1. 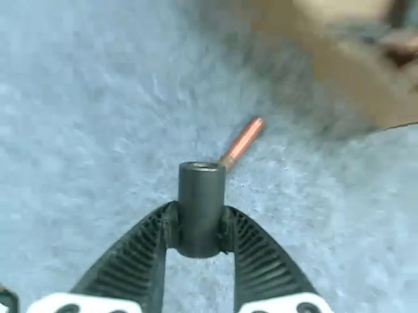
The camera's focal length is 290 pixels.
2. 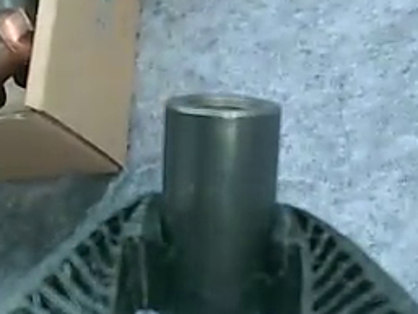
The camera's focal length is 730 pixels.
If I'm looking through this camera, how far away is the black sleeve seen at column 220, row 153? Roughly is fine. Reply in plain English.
From the look of it, the black sleeve seen at column 220, row 153 is 4 inches from the camera.

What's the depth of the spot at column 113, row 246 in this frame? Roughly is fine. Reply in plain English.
The camera sees the spot at column 113, row 246 at a depth of 4 inches.

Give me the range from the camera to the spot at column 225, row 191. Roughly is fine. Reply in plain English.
The distance between the lens and the spot at column 225, row 191 is 4 inches.

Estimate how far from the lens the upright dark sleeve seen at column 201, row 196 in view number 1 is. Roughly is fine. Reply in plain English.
The estimated depth of the upright dark sleeve seen at column 201, row 196 in view number 1 from the camera is 4 inches.

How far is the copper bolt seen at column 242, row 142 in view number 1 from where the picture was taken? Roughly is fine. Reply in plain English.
In camera coordinates, the copper bolt seen at column 242, row 142 in view number 1 has a depth of 7 inches.

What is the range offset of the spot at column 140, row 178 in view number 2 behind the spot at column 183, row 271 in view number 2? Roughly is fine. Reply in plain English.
The offset in depth of the spot at column 140, row 178 in view number 2 relative to the spot at column 183, row 271 in view number 2 is 4 inches.

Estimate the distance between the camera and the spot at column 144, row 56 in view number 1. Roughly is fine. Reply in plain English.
The spot at column 144, row 56 in view number 1 is at a depth of 8 inches.

